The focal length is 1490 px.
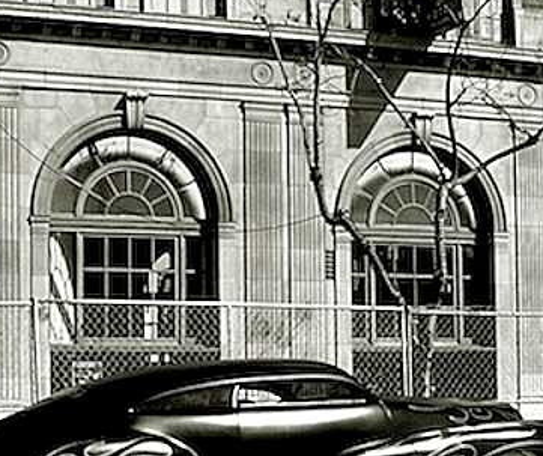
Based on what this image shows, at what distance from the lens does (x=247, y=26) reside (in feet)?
83.2

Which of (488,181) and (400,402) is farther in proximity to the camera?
(488,181)

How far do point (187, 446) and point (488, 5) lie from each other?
17.0 metres

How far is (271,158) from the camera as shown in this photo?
25694 mm

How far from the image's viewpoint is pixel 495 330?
2678cm

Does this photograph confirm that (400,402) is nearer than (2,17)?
Yes

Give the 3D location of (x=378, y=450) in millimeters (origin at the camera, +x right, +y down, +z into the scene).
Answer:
(971, 2023, 13475)

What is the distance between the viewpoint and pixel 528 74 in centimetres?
2806

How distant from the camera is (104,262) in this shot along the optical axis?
24652 mm

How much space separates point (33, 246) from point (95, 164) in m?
1.81

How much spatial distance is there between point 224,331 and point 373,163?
7.86 meters

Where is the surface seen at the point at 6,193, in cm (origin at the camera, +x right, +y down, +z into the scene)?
(-421, -55, 2377)

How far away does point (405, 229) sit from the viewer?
27.0 meters

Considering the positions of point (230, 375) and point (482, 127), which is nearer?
point (230, 375)

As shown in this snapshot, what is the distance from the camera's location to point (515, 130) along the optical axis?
27.5 m

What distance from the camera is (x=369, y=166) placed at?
26.8 m

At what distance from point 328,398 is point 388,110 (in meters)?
13.7

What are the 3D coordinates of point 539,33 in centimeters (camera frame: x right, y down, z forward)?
(508, -368, 2837)

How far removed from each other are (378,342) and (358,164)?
3.25 m

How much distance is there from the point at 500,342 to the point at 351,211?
11.8 feet

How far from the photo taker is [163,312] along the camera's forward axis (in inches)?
977
